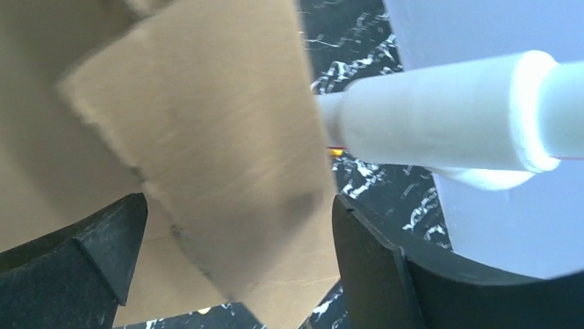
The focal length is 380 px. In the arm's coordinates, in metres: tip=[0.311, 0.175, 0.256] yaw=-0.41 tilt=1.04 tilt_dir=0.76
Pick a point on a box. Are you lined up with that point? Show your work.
Box: pixel (235, 171)
Going straight down, the gripper lands at: (236, 202)
Gap right in the picture: about -0.013 m
Gap up in the picture: about 0.012 m
Picture right, in the arm's axes = (cos(yaw), sin(yaw)) = (cos(-0.41), sin(-0.41)) = (0.917, -0.399)
Picture up, in the arm's axes = (-sin(yaw), cos(yaw)) = (0.399, 0.917)
Move = gap right * picture right + gap up * picture up = -0.013 * (0.917, -0.399) + 0.012 * (0.399, 0.917) = (-0.007, 0.016) m
Target = tip + move = (0.311, 0.175) + (-0.007, 0.016) = (0.304, 0.191) m
Length of the move = sqrt((-0.007)^2 + 0.016^2) = 0.017 m
Lined up (within 0.02 m)? 0.017 < 0.02, so yes
